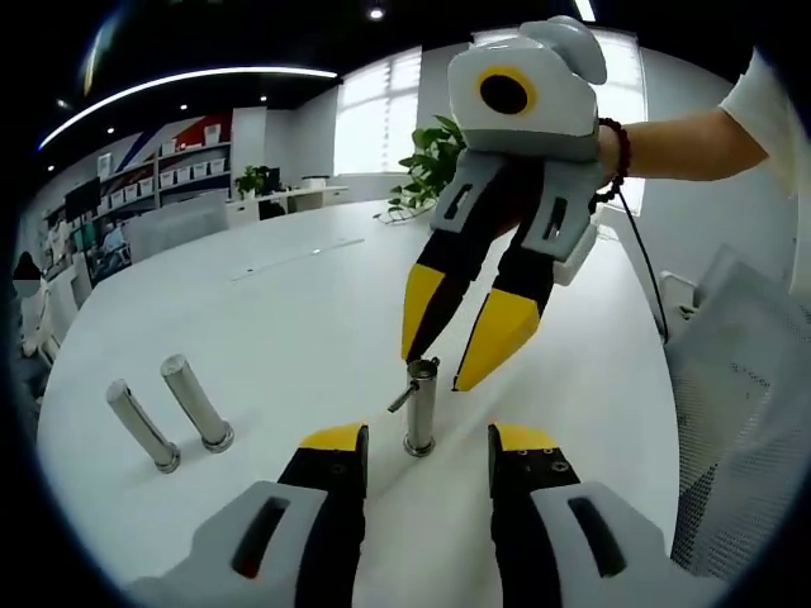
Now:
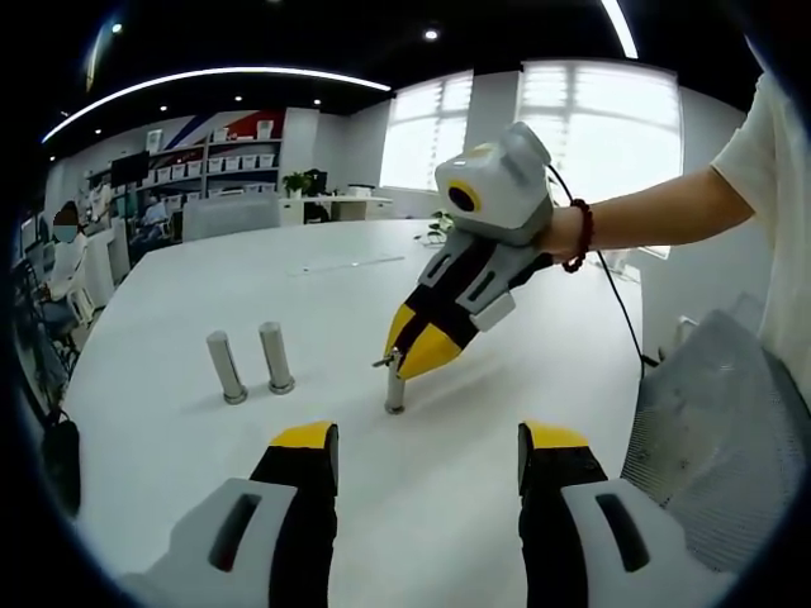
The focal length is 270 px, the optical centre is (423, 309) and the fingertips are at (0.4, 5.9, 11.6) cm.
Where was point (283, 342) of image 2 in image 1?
[198, 381]
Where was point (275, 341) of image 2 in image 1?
[185, 383]
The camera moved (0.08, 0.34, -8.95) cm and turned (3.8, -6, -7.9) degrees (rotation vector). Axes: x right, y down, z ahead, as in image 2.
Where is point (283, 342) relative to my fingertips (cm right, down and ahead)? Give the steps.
Same point in image 1: (198, 381)
Lens distortion: too large to triangulate
Estimated depth ≈ 21.0 cm
Right of the camera ≈ -12.2 cm
Down from the camera ≈ 2.8 cm
Offset = (right, down, depth) − fingertips = (-12.2, 2.8, 21.0) − (0.4, 5.9, 11.6) = (-12.6, -3.1, 9.4) cm
If I closed now, would that point be between the fingertips? no
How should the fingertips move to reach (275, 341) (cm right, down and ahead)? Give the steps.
Same point in image 1: (185, 383)
Lens distortion: too large to triangulate
Estimated depth ≈ 19.7 cm
Right of the camera ≈ -12.2 cm
Down from the camera ≈ 2.6 cm
Offset = (right, down, depth) − fingertips = (-12.2, 2.6, 19.7) − (0.4, 5.9, 11.6) = (-12.6, -3.3, 8.1) cm
If I closed now, would that point be between the fingertips? no
